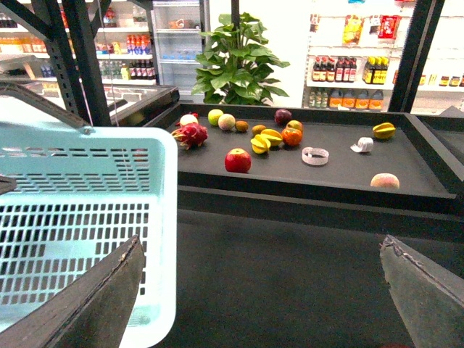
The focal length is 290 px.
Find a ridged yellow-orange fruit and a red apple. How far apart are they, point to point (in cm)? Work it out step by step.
Ridged yellow-orange fruit: pixel (270, 138), depth ≈ 119.4 cm
Red apple: pixel (238, 160), depth ≈ 101.6 cm
Difference across the image ≈ 16.8 cm
Depth difference = 119.4 - 101.6 = 17.8 cm
Total distance = √(difference across the image² + depth difference²) = √(16.8² + 17.8²) = 24.5 cm
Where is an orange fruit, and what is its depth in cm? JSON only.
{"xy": [293, 135], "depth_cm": 120.2}
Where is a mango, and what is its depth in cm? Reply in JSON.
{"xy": [383, 130], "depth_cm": 126.0}
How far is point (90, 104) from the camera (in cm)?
81.3
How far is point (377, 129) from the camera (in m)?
1.271
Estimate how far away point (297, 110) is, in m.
1.453
